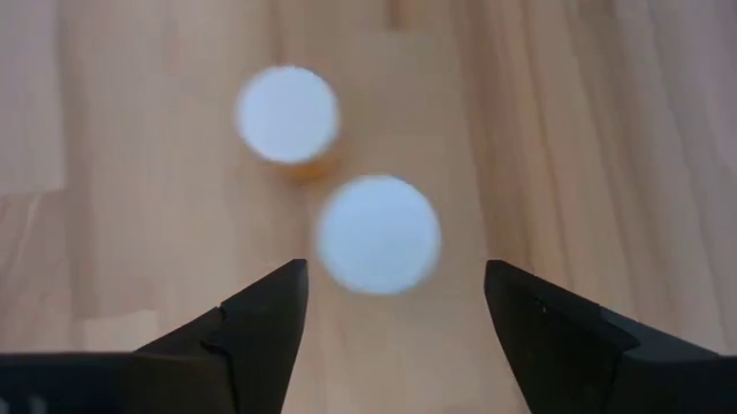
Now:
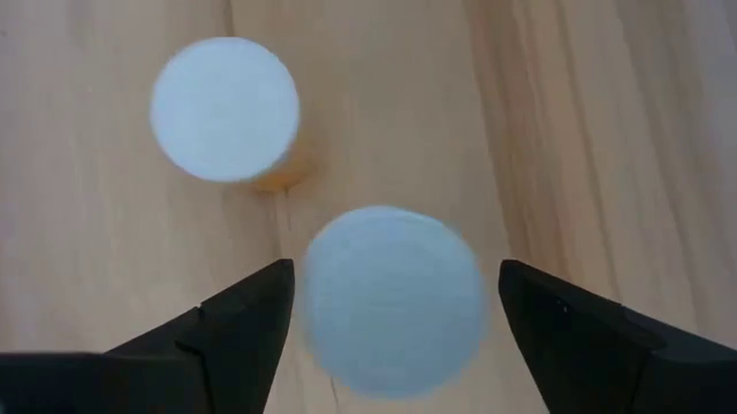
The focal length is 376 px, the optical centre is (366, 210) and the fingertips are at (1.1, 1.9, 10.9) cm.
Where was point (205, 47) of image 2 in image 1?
[278, 74]
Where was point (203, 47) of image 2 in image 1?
[275, 75]
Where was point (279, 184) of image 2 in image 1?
[314, 179]
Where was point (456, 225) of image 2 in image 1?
[445, 218]
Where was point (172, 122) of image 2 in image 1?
[254, 120]
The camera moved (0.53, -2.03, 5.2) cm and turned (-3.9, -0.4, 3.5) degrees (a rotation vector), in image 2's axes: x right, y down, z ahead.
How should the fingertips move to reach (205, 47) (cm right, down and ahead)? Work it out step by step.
Match in image 1: (278, 74)
Lens distortion: small
With the camera's turn undone = (278, 74) rotated by (3.9, 0.4, -3.5) degrees = (269, 50)
Disparity in x = 269 − 205 = 64 px
Pixels from centre = 269 − 366 = -97 px
Depth = (focal length × move right − pixels from centre × move ahead) ÷ disparity = (376 × 0.53 − (-97) × 5.2) ÷ 64 = (199.28 − (-504.4)) ÷ 64 = 703.68 ÷ 64 = 11.0 cm
Right of the camera = (x − centre x) × depth ÷ focal length = (205 − 366) × 11.0 ÷ 376 = -4.7 cm
Down from the camera = (y − centre y) × depth ÷ focal length = (47 − 210) × 11.0 ÷ 376 = -4.8 cm
Offset = (right, down, depth) − fingertips = (-4.7, -4.8, 11.0) − (1.1, 1.9, 10.9) = (-5.8, -6.7, 0.1) cm
If I closed now, would that point be between the fingertips? no
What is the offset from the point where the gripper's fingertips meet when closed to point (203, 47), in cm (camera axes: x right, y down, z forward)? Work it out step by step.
Match in image 1: (275, 75)
Lens distortion: small
With the camera's turn undone = (275, 75) rotated by (3.9, 0.4, -3.5) degrees = (266, 52)
Disparity in x = 266 − 203 = 63 px
Pixels from centre = 266 − 366 = -100 px
Depth = (focal length × move right − pixels from centre × move ahead) ÷ disparity = (376 × 0.53 − (-100) × 5.2) ÷ 63 = (199.28 − (-520)) ÷ 63 = 719.28 ÷ 63 = 11.4 cm
Right of the camera = (x − centre x) × depth ÷ focal length = (203 − 366) × 11.4 ÷ 376 = -4.9 cm
Down from the camera = (y − centre y) × depth ÷ focal length = (47 − 210) × 11.4 ÷ 376 = -4.9 cm
Offset = (right, down, depth) − fingertips = (-4.9, -4.9, 11.4) − (1.1, 1.9, 10.9) = (-6.0, -6.8, 0.5) cm
If I closed now, would that point be between the fingertips? no
